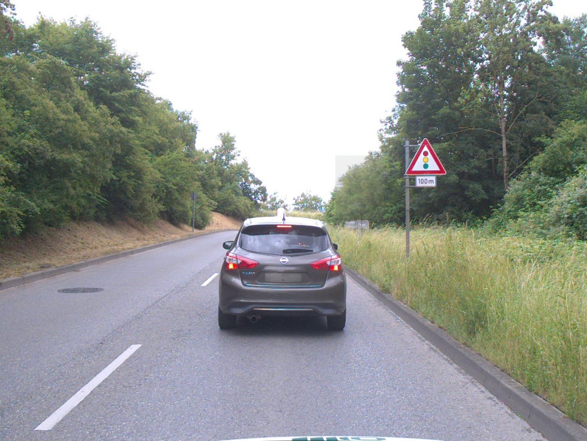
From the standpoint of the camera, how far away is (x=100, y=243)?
23.6 meters

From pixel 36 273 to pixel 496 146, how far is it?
24.6 meters

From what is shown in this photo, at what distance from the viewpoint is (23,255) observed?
16773 millimetres

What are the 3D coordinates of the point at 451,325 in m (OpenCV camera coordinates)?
(2.01, 1.27, 7.52)

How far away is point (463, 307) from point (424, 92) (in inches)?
1059

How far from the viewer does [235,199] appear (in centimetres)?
7433

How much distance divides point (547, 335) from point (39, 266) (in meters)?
12.8

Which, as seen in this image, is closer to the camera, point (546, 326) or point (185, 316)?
point (546, 326)

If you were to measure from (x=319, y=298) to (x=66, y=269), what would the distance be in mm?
9389

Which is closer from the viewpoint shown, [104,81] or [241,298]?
[241,298]

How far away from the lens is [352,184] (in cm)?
2414

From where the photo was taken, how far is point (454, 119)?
35.4 metres

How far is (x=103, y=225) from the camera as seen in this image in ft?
91.6

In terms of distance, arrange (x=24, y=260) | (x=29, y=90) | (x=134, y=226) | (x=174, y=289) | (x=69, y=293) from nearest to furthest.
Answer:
(x=69, y=293) → (x=174, y=289) → (x=24, y=260) → (x=29, y=90) → (x=134, y=226)

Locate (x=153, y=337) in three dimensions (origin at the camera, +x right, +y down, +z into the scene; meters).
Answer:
(-1.79, 1.42, 7.62)

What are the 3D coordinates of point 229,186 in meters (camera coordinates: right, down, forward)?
(-8.15, -4.13, 76.07)

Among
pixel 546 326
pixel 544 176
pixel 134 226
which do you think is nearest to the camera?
pixel 546 326

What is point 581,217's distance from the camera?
16.6 m

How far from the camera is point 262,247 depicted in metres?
7.85

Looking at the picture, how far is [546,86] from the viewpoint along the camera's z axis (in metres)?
32.3

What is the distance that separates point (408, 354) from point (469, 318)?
34.8 inches

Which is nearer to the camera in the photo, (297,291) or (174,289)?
(297,291)

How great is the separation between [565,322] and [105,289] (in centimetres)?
940
